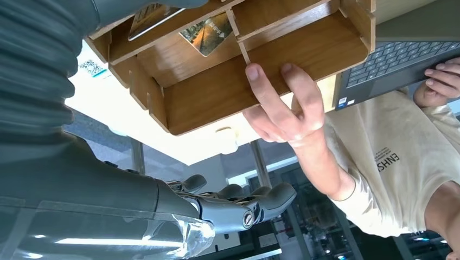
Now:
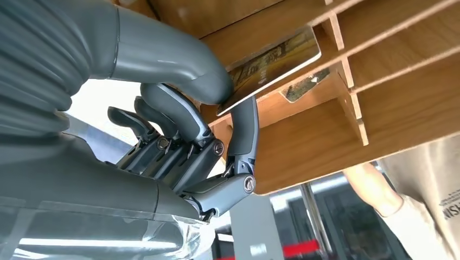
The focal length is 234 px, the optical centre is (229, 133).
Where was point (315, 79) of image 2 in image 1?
[222, 35]
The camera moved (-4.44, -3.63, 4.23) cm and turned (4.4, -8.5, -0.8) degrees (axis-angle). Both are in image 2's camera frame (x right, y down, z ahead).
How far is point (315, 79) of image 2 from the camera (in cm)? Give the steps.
Same point in image 1: (222, 35)
Lens distortion: small
Corrected for the turn = (222, 35) rotated by (-4.4, 8.5, 0.8) degrees = (258, 55)
Disparity in x = 258 − 315 = -57 px
Pixels from centre = 258 − 229 = 29 px
Depth = (focal length × move right − pixels from centre × move ahead) ÷ disparity = (234 × (-4.44) − 29 × 4.23) ÷ (-57) = (-1038.96 − 122.67) ÷ (-57) = -1161.63 ÷ (-57) = 20.4 cm
